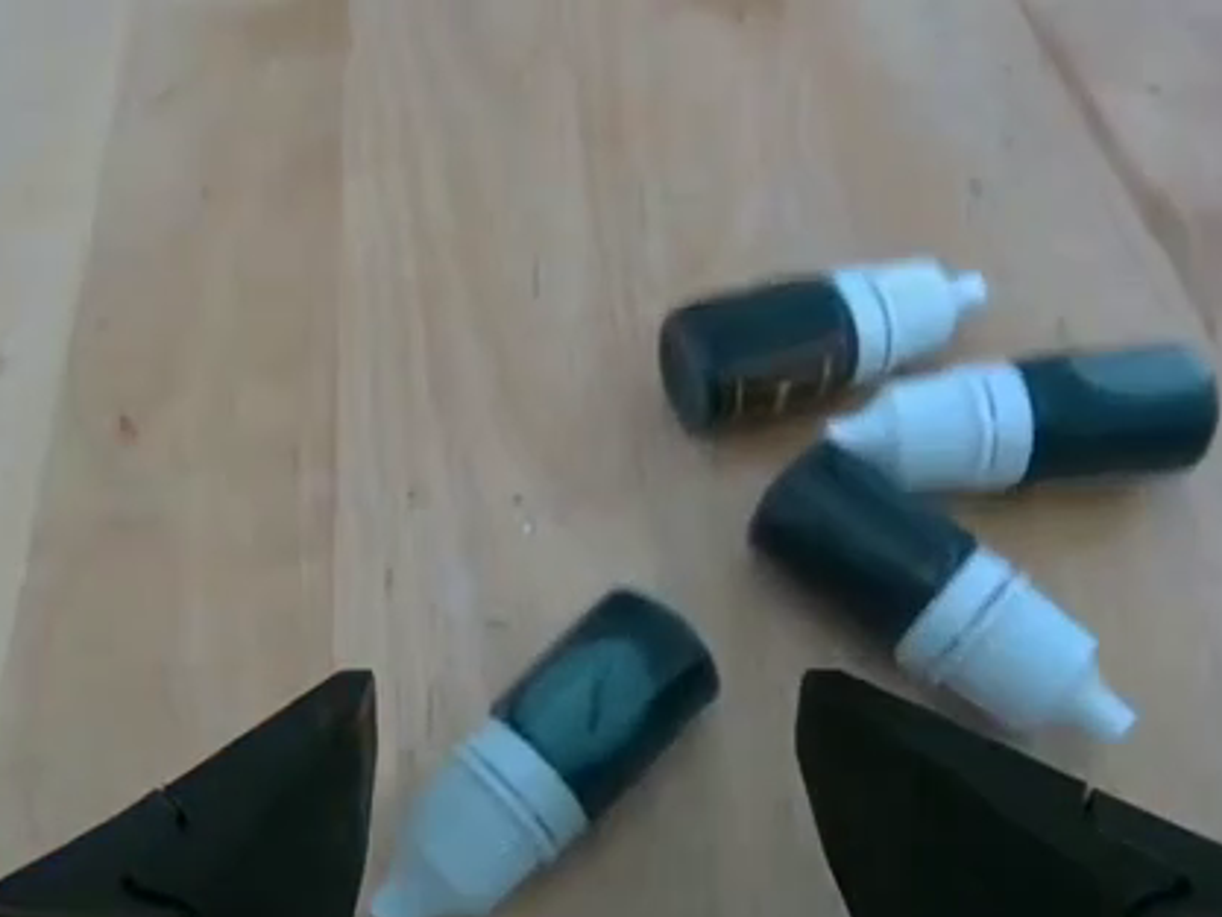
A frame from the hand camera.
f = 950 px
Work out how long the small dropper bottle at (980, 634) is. 5.2 cm.
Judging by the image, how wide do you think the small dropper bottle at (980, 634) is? 1.8 cm.
